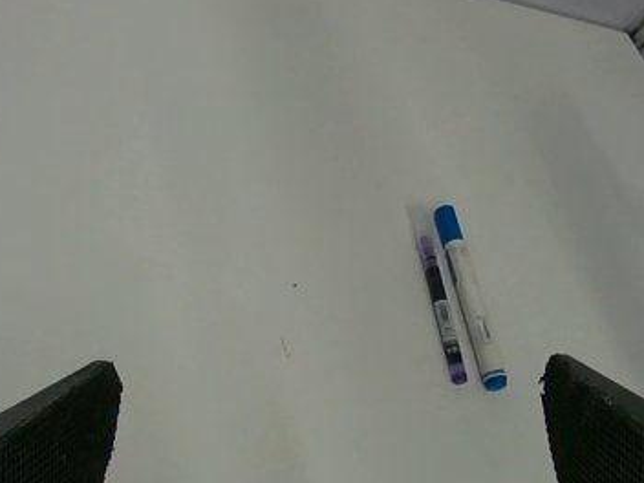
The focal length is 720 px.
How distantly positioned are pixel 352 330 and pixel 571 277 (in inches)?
8.81

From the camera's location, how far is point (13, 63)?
45.2cm

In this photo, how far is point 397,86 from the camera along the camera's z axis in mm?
616

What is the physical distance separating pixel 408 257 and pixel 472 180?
121mm

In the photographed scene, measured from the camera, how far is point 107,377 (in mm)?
142

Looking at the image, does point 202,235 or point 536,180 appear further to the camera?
point 536,180

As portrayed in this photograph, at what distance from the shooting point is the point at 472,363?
0.474 m

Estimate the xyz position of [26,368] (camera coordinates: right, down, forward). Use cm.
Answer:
(-14.4, 6.2, 34.7)

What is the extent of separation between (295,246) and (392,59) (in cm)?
25.0

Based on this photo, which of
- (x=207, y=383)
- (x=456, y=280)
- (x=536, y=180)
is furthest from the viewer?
(x=536, y=180)

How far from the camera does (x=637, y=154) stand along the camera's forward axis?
0.736 metres

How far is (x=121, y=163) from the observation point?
44.3 cm

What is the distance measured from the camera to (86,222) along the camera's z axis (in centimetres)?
40.8

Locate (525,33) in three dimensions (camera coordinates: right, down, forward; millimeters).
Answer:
(220, -223, 781)

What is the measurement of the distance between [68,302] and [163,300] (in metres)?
0.051

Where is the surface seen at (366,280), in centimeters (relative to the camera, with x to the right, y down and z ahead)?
(3.0, 2.7, 47.5)

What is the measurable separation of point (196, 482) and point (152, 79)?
277 millimetres

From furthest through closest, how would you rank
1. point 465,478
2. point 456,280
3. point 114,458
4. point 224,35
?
1. point 224,35
2. point 456,280
3. point 465,478
4. point 114,458

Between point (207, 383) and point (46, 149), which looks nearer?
point (207, 383)

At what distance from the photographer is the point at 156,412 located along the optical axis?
0.362 metres

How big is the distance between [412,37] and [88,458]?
0.604 meters

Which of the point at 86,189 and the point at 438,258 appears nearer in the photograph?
the point at 86,189

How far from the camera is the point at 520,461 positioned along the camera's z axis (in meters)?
0.444
